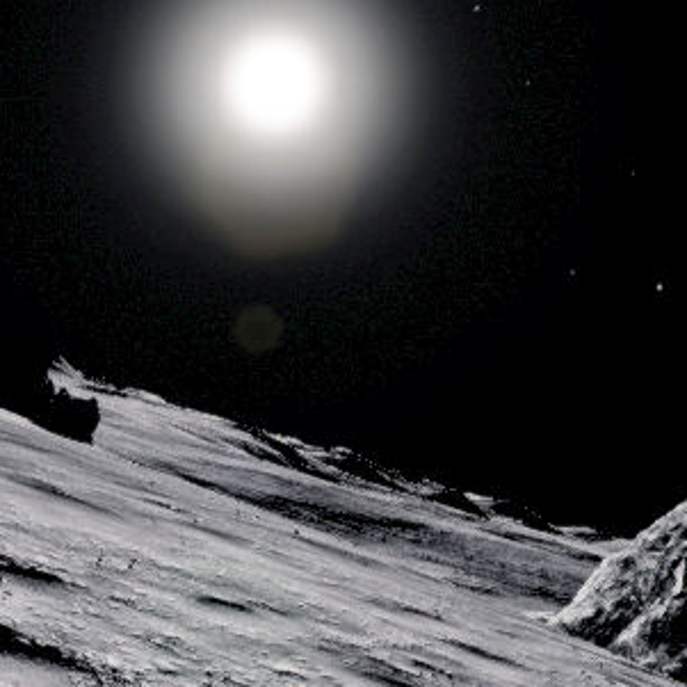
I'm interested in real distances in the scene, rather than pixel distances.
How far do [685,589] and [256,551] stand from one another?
7.24 m

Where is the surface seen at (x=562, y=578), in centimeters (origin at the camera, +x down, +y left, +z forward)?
(2087, -1862, 6499)

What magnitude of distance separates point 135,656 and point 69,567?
132 cm

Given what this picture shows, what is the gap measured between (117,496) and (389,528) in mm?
65058

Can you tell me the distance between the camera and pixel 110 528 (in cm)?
567

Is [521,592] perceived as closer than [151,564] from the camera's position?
No

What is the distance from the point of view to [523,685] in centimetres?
497

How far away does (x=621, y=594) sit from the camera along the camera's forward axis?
12.6m

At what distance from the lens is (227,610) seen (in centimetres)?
425

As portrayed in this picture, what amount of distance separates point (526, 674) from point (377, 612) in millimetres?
1185

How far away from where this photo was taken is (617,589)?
12.9 metres

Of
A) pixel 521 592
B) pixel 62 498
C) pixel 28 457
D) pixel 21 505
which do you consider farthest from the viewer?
pixel 521 592

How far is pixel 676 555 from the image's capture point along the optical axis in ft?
39.8

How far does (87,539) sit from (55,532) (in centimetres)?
24

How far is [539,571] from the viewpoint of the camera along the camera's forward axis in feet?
215

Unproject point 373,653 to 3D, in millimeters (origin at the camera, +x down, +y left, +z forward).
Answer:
(1930, -166, 4406)

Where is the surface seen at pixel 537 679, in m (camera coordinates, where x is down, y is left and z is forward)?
(2.48, -1.39, 5.38)

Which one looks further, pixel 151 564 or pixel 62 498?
pixel 62 498

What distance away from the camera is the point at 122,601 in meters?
3.65

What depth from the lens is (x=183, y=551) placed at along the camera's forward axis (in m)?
5.74

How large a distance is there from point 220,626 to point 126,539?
1887 mm

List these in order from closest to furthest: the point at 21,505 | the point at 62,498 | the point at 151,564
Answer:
the point at 151,564, the point at 21,505, the point at 62,498
